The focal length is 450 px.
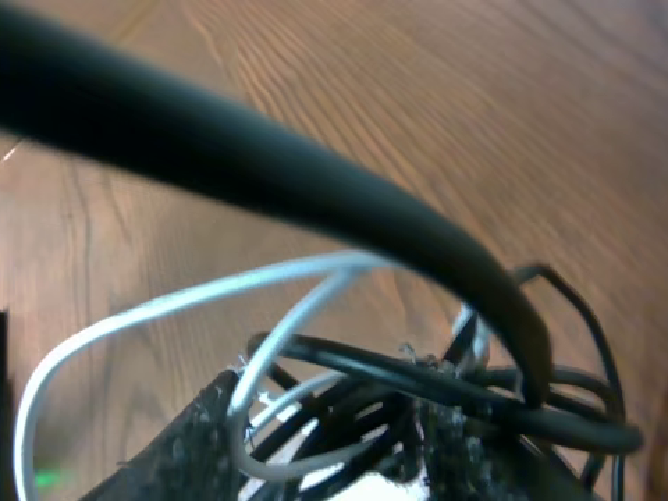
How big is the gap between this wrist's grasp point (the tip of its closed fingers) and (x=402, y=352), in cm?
18.1

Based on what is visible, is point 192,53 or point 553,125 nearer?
point 553,125

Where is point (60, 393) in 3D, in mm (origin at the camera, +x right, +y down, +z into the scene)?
(-256, 133, 413)

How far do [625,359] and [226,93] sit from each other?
0.429 meters

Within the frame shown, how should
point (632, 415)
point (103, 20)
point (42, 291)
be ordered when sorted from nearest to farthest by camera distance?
point (632, 415)
point (42, 291)
point (103, 20)

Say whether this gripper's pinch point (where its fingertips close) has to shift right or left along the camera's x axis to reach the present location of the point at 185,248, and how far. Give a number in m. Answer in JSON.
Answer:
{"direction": "left", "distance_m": 0.133}

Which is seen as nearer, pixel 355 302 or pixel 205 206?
pixel 355 302

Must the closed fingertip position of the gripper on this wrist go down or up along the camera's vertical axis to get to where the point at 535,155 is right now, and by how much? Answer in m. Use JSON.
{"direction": "up", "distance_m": 0.093}

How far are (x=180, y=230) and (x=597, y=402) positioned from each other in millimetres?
354

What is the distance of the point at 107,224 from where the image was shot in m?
0.492

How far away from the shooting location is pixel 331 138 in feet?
1.225

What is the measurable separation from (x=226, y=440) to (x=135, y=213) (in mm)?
444

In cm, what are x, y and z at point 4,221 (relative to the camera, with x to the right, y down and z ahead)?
(-47.7, -4.1, 63.7)

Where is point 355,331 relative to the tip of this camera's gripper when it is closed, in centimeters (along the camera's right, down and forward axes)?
(1.6, 1.8, 19.5)

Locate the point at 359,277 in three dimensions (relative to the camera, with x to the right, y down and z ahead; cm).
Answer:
(1.7, 1.8, 30.5)

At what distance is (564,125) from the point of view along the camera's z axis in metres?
0.277

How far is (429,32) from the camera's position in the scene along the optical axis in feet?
1.206

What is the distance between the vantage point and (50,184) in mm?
610

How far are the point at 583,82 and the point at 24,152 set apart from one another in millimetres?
789

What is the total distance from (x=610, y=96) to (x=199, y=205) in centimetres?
33.4

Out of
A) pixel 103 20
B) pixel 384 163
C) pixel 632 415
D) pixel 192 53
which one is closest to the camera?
pixel 632 415

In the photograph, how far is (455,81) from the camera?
0.333 m

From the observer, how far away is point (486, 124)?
30.5cm

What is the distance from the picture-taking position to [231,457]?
3.26 inches

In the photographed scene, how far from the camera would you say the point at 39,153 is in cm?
67.8

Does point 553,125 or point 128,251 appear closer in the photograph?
point 553,125
